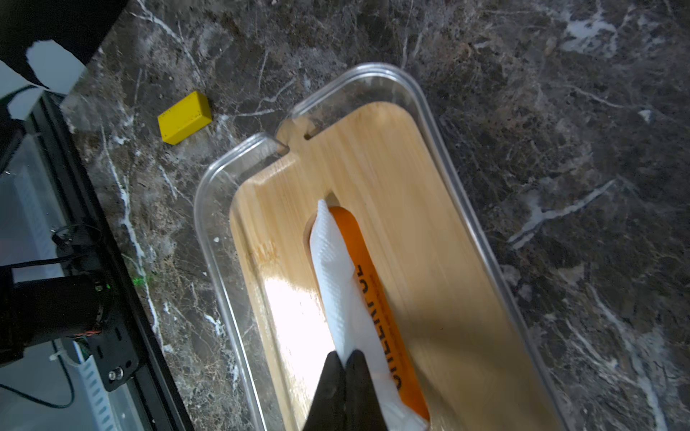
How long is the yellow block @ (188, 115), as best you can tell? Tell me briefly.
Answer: Around 2.5 inches, longest side.
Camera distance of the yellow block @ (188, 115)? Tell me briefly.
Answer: I'd say 9.9 inches.
